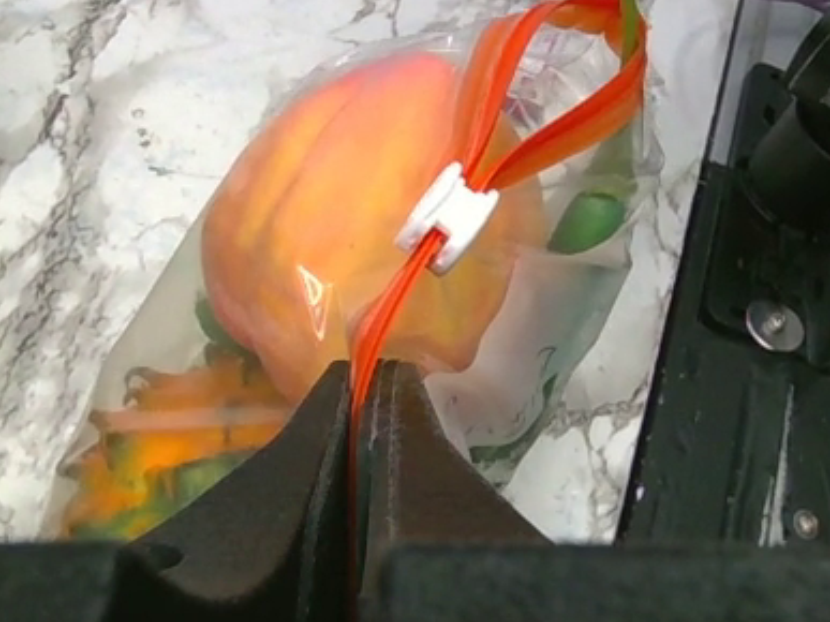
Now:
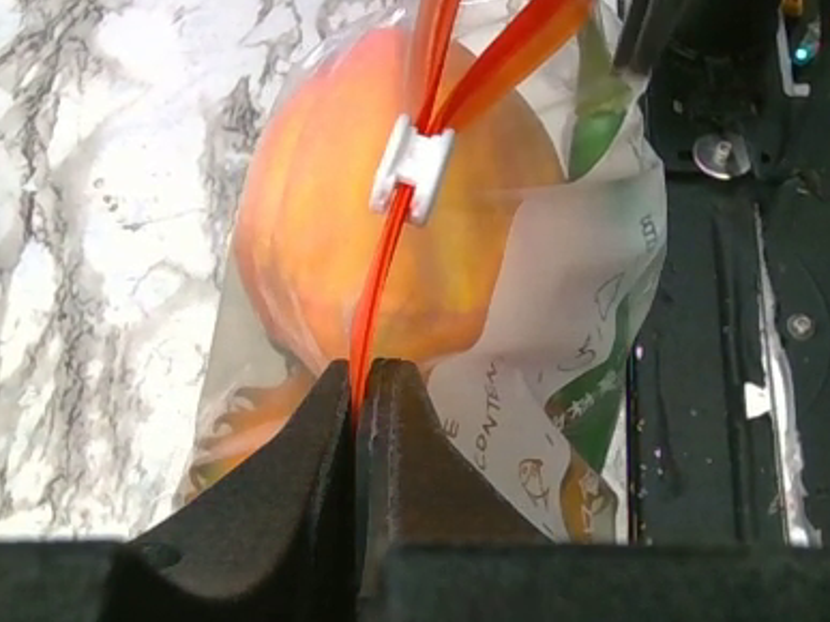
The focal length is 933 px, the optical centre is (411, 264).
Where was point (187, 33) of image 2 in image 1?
[279, 2]
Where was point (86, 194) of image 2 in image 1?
[121, 119]
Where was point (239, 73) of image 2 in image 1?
[317, 61]
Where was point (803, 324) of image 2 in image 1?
[808, 522]
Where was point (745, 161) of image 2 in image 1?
[794, 340]
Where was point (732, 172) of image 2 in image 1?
[777, 346]
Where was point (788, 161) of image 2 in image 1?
out of view
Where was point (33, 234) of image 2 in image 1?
[49, 138]
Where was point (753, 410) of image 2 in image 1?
hidden
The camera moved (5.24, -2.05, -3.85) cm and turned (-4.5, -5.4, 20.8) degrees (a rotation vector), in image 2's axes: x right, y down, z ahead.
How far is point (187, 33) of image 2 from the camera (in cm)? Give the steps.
Same point in image 1: (279, 2)
Lens distortion: small
Without the rotation = (279, 2) rotated by (4.5, 5.4, -20.8) degrees = (266, -24)
Disparity in x = 266 - 187 = 79 px
Pixels from centre = 266 - 411 = -145 px
Depth = (focal length * move right - pixels from centre * move ahead) / disparity = (933 * 5.24 - (-145) * (-3.85)) / 79 = (4888.92 - 558.25) / 79 = 4330.67 / 79 = 54.8 cm
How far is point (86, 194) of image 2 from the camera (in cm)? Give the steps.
Same point in image 1: (121, 119)
Lens distortion: small
Without the rotation = (121, 119) rotated by (4.5, 5.4, -20.8) degrees = (166, 145)
Disparity in x = 166 - 86 = 80 px
Pixels from centre = 166 - 411 = -245 px
Depth = (focal length * move right - pixels from centre * move ahead) / disparity = (933 * 5.24 - (-245) * (-3.85)) / 80 = (4888.92 - 943.25) / 80 = 3945.67 / 80 = 49.3 cm
